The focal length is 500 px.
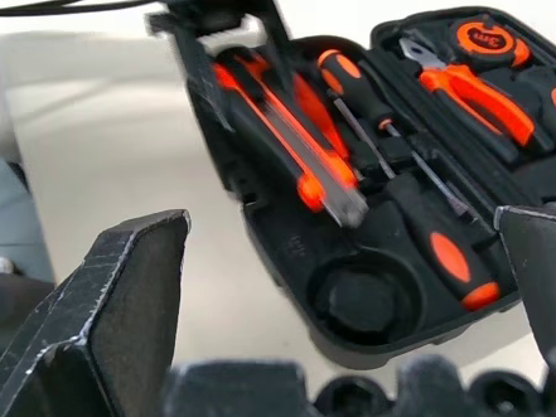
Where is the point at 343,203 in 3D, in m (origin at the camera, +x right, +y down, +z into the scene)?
(0.032, -0.003, 0.243)

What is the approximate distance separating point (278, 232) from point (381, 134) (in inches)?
4.33

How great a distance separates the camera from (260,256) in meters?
0.273

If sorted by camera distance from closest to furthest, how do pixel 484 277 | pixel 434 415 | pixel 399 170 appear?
pixel 434 415 < pixel 484 277 < pixel 399 170

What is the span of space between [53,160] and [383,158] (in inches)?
8.29

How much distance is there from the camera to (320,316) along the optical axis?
243 millimetres

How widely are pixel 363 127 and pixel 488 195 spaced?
0.092 m

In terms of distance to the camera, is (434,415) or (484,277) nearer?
(434,415)

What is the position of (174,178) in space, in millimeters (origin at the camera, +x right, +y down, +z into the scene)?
(-64, -19, 317)

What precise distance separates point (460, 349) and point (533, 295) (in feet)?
0.586

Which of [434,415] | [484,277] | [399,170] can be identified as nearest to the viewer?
[434,415]

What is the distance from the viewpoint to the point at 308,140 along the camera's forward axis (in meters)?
0.265

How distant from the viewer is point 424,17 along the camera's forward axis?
1.325 feet

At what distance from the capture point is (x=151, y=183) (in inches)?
12.35

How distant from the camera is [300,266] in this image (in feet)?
0.841

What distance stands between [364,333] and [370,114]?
0.525ft

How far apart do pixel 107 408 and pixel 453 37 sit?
399 mm

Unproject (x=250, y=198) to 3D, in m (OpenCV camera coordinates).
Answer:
(-0.015, -0.006, 0.282)

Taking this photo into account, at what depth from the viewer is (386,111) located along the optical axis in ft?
1.089

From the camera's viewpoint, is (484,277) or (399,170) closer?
(484,277)

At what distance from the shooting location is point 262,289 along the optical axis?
269 mm

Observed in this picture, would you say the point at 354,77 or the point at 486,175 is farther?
the point at 354,77

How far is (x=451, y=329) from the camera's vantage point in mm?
232
